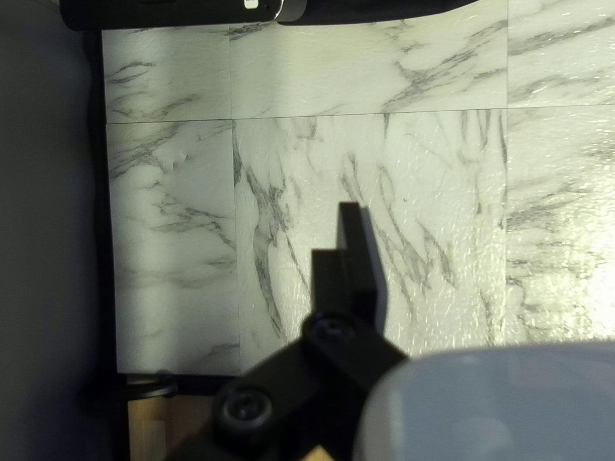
**Is pixel (196,21) nearer than 8 in to the camera or not?**
No.

**Determine whether pixel (404,117) is positioned at a distance of less than 20 in from the camera.**
No.

**From this vantage point, how far off is pixel (87,77)? I need it in inches. A rough figure will do. Leave out the unit.**
25

